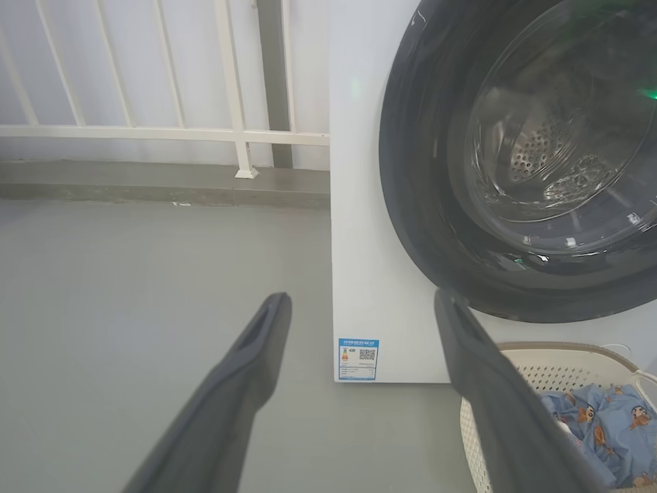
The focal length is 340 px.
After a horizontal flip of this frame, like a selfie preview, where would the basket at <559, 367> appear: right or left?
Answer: left
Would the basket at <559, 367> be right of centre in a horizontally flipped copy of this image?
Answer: no
